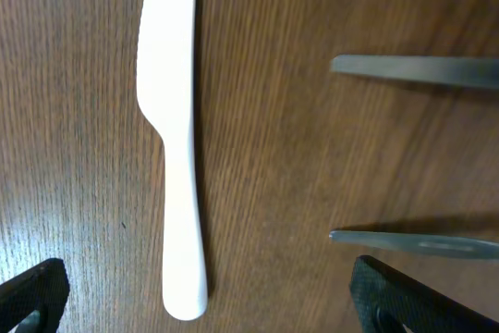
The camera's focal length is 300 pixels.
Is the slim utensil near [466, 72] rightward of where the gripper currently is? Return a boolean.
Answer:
true
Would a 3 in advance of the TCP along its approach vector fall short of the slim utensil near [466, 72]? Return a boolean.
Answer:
false
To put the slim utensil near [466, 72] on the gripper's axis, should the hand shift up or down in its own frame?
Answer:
up
